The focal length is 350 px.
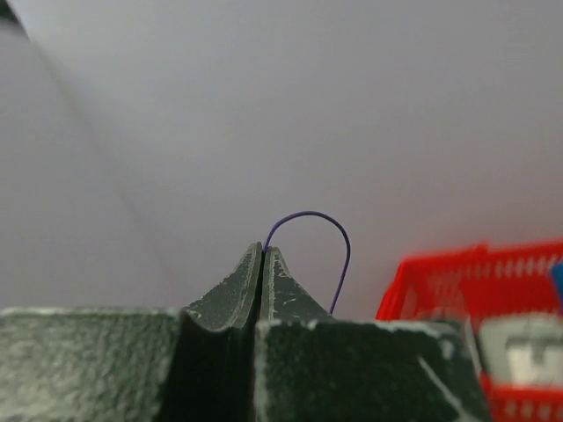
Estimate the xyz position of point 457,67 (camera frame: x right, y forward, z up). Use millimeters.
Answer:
(265, 508, 218)

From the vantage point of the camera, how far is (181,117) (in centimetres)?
62.5

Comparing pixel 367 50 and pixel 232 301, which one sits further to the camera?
pixel 367 50

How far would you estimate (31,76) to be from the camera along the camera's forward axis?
23.35 inches

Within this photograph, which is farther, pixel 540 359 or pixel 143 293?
pixel 143 293

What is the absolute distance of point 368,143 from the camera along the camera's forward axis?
57.5cm

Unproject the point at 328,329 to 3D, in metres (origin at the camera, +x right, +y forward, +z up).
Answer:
(0.005, 0.033, -0.011)

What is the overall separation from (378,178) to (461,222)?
162mm

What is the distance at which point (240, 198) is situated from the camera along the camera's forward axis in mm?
659

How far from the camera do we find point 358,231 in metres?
0.633

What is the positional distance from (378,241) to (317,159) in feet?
0.618

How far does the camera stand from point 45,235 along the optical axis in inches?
20.40

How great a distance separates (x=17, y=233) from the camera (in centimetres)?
48.4

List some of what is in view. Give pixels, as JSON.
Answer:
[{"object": "thin purple wire", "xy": [348, 247]}]

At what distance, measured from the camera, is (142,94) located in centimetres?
62.2

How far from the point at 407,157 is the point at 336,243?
0.210 meters

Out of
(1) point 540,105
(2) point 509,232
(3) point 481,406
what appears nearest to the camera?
(3) point 481,406

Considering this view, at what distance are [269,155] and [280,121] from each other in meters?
0.062
